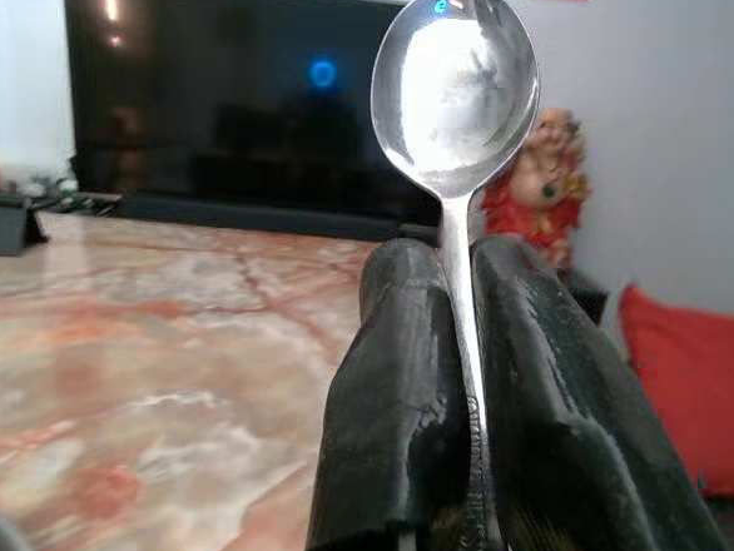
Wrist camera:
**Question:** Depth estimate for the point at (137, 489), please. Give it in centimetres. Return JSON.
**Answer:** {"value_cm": 31.1}

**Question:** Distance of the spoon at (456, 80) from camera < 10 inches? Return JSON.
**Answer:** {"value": true}

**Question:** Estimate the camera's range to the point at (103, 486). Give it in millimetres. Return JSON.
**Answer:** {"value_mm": 310}

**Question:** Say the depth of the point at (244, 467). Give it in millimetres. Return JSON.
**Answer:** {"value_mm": 336}

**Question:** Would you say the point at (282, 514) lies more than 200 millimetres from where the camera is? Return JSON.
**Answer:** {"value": true}

